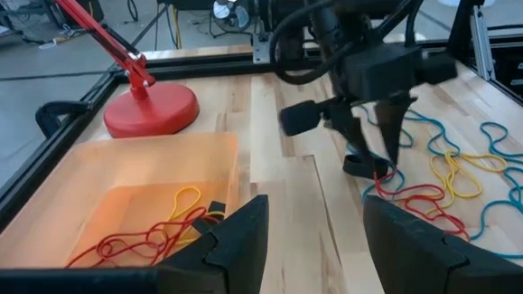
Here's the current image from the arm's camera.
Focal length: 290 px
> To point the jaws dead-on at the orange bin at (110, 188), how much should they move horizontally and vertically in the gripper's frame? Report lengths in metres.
0.236 meters to the left and 0.106 meters down
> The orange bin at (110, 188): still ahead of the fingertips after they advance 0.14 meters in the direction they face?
yes
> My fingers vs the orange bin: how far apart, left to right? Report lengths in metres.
0.236 meters to the left
